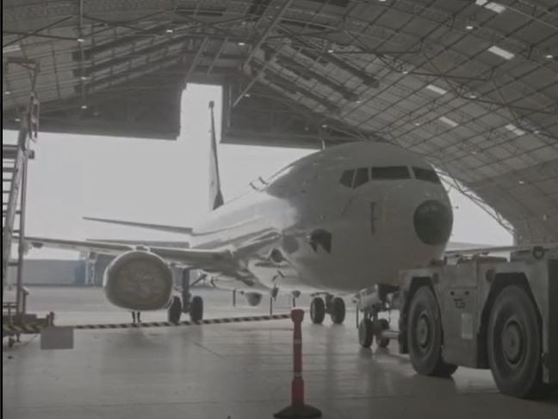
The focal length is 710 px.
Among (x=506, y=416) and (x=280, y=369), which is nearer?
(x=506, y=416)

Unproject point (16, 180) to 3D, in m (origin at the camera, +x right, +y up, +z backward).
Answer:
(-4.22, 0.46, -11.48)

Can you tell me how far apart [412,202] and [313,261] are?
2.37 meters

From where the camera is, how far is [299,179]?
12992mm

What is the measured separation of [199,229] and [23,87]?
44.3ft

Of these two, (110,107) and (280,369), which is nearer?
(280,369)

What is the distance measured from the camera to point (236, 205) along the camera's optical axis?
1750 centimetres

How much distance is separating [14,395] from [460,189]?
1533 inches

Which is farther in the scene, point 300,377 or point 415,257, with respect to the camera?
point 415,257

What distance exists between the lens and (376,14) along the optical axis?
84.0 feet

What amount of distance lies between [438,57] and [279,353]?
65.7 ft

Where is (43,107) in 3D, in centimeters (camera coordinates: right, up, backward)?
(-1120, 485, -3394)

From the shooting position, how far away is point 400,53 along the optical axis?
2730 cm

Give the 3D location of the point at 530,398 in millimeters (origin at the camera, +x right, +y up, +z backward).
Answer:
(2229, -1679, -6336)

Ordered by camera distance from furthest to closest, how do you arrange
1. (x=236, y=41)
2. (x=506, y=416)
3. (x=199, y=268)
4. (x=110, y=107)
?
(x=110, y=107), (x=236, y=41), (x=199, y=268), (x=506, y=416)

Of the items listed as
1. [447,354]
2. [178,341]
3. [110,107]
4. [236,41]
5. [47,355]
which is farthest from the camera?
[110,107]

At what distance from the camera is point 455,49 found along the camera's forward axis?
27109 mm

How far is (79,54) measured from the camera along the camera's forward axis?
91.7ft

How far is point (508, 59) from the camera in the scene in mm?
26953

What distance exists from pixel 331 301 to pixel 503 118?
55.5 ft

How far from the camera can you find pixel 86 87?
33.2 meters

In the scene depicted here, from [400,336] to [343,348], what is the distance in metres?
2.89

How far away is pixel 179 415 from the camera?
5.62m
